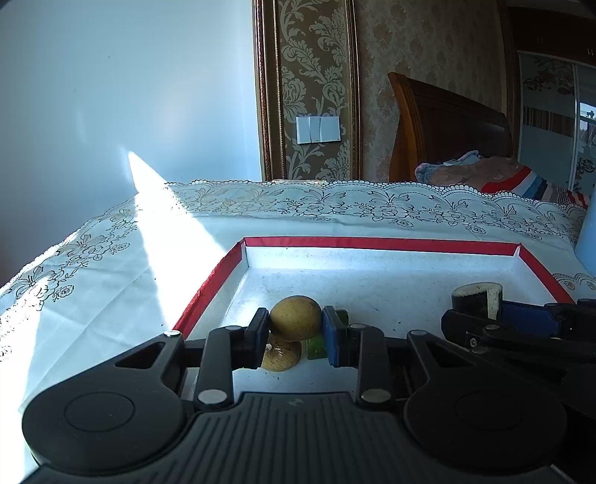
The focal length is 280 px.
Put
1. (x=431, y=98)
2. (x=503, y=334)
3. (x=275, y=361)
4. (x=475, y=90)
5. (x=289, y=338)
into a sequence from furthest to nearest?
1. (x=475, y=90)
2. (x=431, y=98)
3. (x=275, y=361)
4. (x=289, y=338)
5. (x=503, y=334)

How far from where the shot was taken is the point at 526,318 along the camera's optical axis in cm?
11.5

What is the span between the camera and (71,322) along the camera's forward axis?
8.05 inches

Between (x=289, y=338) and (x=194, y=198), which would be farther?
(x=194, y=198)

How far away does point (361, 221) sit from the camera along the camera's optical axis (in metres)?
0.39

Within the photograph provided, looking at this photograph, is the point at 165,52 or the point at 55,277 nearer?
the point at 55,277

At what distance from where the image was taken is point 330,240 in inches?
10.72

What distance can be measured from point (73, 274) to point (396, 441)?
1.289 ft

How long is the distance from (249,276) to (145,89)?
0.68 m

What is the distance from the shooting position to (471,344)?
0.356 ft

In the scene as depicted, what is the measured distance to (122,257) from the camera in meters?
0.32

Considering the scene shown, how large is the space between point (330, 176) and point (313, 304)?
87.0 cm

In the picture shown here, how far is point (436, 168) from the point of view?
3.400ft

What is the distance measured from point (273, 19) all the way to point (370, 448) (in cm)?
92.4

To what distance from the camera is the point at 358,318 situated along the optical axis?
21.6 centimetres

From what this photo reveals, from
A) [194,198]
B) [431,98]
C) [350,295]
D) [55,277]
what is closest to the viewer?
[350,295]

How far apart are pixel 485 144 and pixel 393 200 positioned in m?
1.64

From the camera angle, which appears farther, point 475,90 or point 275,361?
point 475,90

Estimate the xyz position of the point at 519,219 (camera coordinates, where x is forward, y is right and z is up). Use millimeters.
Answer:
(394, 419, 53)

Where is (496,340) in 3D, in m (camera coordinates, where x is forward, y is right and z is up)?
(0.089, 0.084, -0.039)

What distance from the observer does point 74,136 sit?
544 mm

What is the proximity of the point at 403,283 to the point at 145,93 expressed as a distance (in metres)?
0.78

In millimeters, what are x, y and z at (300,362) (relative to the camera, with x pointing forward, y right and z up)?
(179, 4, -78)
